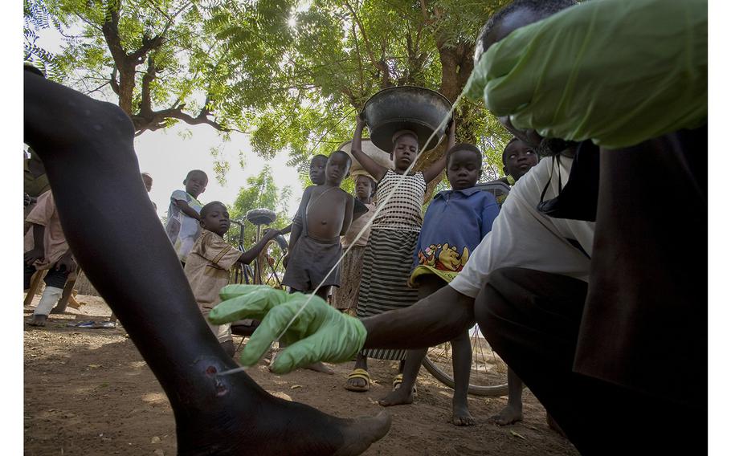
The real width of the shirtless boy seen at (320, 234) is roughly twenty-four centimetres.
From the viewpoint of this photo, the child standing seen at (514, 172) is two hundred eight centimetres away.
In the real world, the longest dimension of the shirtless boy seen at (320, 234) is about one hundred five centimetres.
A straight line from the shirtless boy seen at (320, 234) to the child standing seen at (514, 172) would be ninety-five centimetres long.
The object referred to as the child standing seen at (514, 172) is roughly one hundred fourteen centimetres long.
